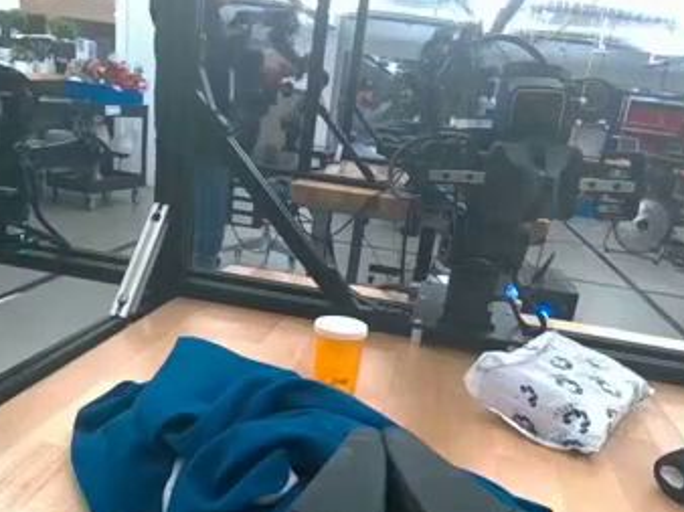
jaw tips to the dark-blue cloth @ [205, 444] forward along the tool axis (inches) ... 7.3
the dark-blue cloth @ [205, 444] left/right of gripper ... left
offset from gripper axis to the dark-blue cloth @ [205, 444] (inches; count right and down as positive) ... (-2.6, 3.8)
